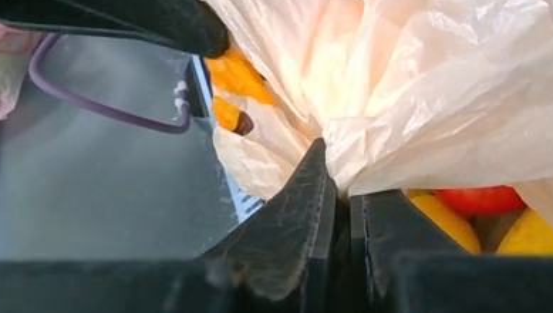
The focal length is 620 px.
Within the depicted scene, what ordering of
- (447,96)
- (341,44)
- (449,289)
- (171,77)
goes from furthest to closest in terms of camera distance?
(171,77) → (341,44) → (447,96) → (449,289)

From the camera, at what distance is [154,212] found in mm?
570

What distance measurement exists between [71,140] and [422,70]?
0.63 m

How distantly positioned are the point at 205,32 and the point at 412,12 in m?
0.06

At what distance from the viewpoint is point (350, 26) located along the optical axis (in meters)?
0.14

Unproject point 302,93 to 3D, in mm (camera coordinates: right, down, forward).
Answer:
(6, -14, 138)

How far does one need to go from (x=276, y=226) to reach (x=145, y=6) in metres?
0.10

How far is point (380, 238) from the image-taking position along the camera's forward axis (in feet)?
0.29

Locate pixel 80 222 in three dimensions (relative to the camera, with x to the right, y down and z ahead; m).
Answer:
(-0.187, 0.062, 0.635)

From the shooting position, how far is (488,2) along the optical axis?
0.12 meters

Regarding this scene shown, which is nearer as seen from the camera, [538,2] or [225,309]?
[225,309]

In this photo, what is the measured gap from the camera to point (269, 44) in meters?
0.15

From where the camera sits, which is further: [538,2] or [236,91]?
[236,91]

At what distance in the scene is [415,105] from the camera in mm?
110

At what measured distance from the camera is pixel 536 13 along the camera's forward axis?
113mm

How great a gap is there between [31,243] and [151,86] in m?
0.20

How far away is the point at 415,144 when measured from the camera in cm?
10.7

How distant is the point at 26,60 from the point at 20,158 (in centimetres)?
12.6

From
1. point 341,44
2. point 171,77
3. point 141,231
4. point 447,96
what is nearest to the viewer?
point 447,96

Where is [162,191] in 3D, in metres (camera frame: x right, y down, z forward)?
(-0.099, 0.029, 0.572)

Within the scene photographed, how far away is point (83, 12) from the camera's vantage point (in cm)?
19.5
